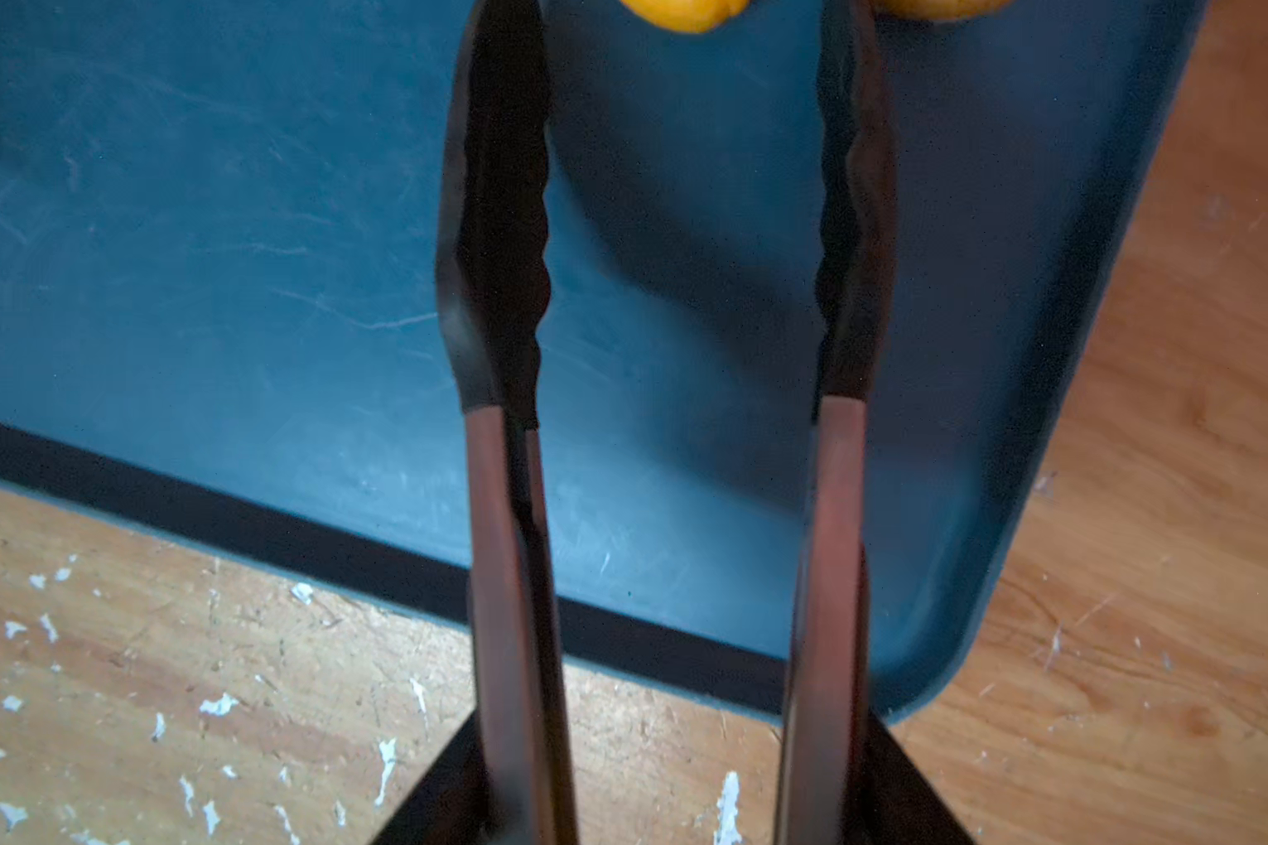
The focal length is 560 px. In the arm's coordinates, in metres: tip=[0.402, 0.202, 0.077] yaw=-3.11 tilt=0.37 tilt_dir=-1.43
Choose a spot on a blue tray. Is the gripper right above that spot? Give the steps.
Blue tray: pixel (172, 91)
Where the gripper would land: (685, 575)
Gap right in the image ≈ -0.130 m
Gap up in the image ≈ 0.117 m
Image right, in the arm's axes = (cos(yaw), sin(yaw)) = (cos(-3.11), sin(-3.11)) = (-1.000, -0.032)
Image up, in the arm's axes = (-sin(yaw), cos(yaw)) = (0.032, -1.000)
Move = gap right · image right + gap up · image up = -0.130 · (-1.000, -0.032) + 0.117 · (0.032, -1.000) = (0.134, -0.113) m
New position = tip + move = (0.402, 0.202) + (0.134, -0.113) = (0.536, 0.089) m
Length of the move = √(0.134² + (-0.113)²) = 0.175 m
Lined up (within 0.02 m)? 0.175 ≥ 0.02, so no
